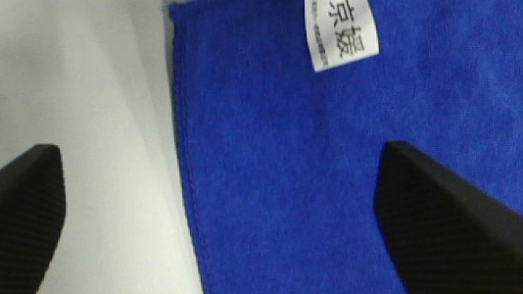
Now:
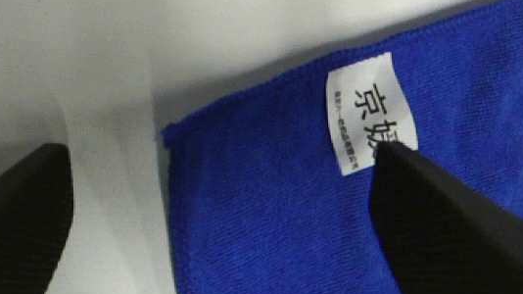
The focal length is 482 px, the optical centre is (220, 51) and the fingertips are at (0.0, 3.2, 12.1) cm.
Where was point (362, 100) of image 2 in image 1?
[334, 11]
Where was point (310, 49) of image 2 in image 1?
out of view
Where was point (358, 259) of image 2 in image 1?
[328, 147]
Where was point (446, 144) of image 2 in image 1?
[407, 57]
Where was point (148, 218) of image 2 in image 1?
[155, 86]
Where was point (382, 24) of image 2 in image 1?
out of view
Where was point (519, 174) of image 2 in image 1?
[473, 91]
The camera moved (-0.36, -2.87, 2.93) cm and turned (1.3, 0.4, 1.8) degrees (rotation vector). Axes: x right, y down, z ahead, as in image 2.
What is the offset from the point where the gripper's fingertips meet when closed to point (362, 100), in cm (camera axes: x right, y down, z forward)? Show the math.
Same point in image 1: (334, 11)
Lens distortion: small
Without the rotation = (334, 11) rotated by (-1.3, -0.4, -1.8) degrees = (329, 19)
Shift in y = 19 − 100 = -81 px
Pixels from centre = 19 − 51 = -32 px
Depth = (focal length × move down − pixels from centre × move ahead) / shift = (482 × (-2.87) − (-32) × 2.93) / (-81) = (-1383.34 − (-93.76)) / (-81) = -1289.58 / (-81) = 15.9 cm
Right of the camera = (x − centre x) × depth / focal length = (362 − 220) × 15.9 / 482 = 4.7 cm
Down from the camera = (y − centre y) × depth / focal length = (100 − 51) × 15.9 / 482 = 1.6 cm
From the fingertips = (right, down, depth) − fingertips = (4.7, 1.6, 15.9) − (0.0, 3.2, 12.1) = (4.7, -1.6, 3.8) cm
Would closing now pinch that exact spot? no
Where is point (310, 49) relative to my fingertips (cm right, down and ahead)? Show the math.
Same point in image 1: out of view, so can't triangulate
Depth ≈ 15.2 cm
Right of the camera = (x − centre x) × depth / focal length = (310 − 220) × 15.2 / 482 = 2.8 cm
Down from the camera = (y − centre y) × depth / focal length = (49 − 51) × 15.2 / 482 = -0.1 cm
From the fingertips = (right, down, depth) − fingertips = (2.8, -0.1, 15.2) − (0.0, 3.2, 12.1) = (2.8, -3.3, 3.1) cm
Would closing now pinch that exact spot? no
